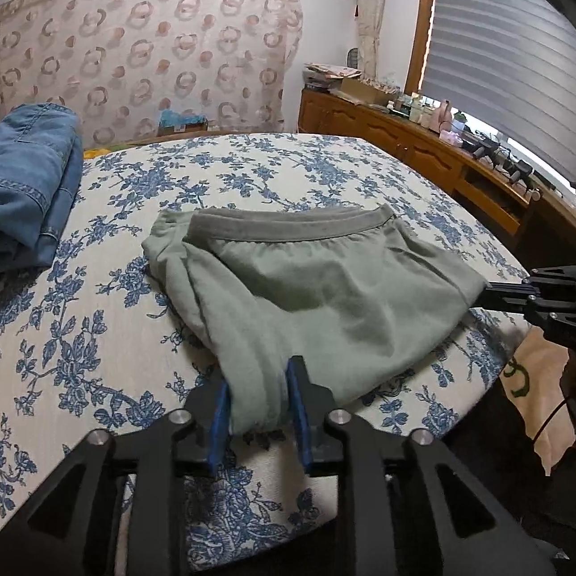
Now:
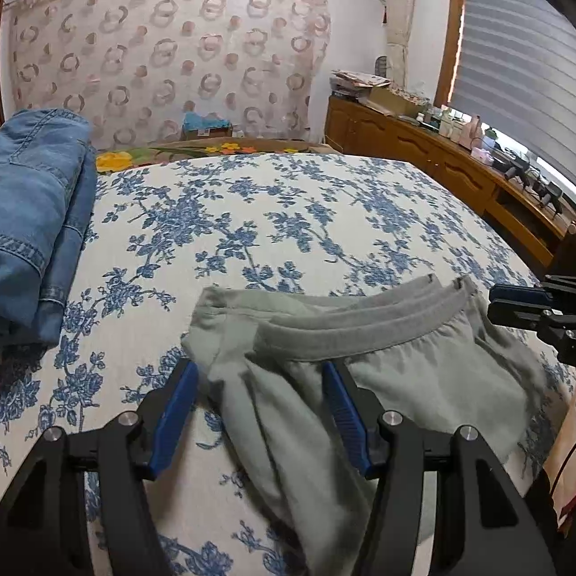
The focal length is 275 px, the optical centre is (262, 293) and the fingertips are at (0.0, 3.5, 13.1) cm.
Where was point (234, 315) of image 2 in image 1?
[181, 226]
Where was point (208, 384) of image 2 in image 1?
[156, 265]
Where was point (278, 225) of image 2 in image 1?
[227, 181]
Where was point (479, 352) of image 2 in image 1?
[396, 256]
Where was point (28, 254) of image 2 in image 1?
[36, 196]
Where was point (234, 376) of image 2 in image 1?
[176, 258]
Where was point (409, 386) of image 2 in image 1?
[317, 269]
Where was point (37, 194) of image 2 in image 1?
[43, 160]
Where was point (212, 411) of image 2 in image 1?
[161, 292]
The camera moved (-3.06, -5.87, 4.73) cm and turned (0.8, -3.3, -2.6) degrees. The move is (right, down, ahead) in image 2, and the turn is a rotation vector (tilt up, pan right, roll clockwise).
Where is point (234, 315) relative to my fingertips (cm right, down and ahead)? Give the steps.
Match in image 1: (181, 226)
Lens distortion: small
Without the rotation = (181, 226) rotated by (-0.8, 3.3, 2.6) degrees = (201, 228)
Disparity in y = 228 - 315 = -87 px
Pixels from centre = 228 - 293 = -65 px
Depth = (focal length * move down - pixels from centre * move ahead) / disparity = (275 * (-5.87) - (-65) * 4.73) / (-87) = (-1614.25 - (-307.45)) / (-87) = -1306.8 / (-87) = 15.0 cm
Right of the camera = (x - centre x) * depth / focal length = (234 - 262) * 15.0 / 275 = -1.5 cm
Down from the camera = (y - centre y) * depth / focal length = (315 - 293) * 15.0 / 275 = 1.2 cm
From the fingertips = (right, down, depth) - fingertips = (-1.5, 1.2, 15.0) - (0.0, 3.5, 13.1) = (-1.5, -2.3, 1.9) cm
Would closing now pinch that exact spot? no
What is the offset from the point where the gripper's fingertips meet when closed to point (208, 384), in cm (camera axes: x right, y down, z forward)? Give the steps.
Match in image 1: (156, 265)
Lens distortion: small
Without the rotation = (156, 265) rotated by (-0.8, 3.3, 2.6) degrees = (175, 265)
Disparity in y = 265 - 384 = -119 px
Pixels from centre = 265 - 293 = -28 px
Depth = (focal length * move down - pixels from centre * move ahead) / disparity = (275 * (-5.87) - (-28) * 4.73) / (-119) = (-1614.25 - (-132.44)) / (-119) = -1481.81 / (-119) = 12.5 cm
Right of the camera ≈ -2.6 cm
Down from the camera ≈ 4.3 cm
From the fingertips = (right, down, depth) - fingertips = (-2.6, 4.3, 12.5) - (0.0, 3.5, 13.1) = (-2.6, 0.8, -0.6) cm
Would closing now pinch that exact spot? maybe
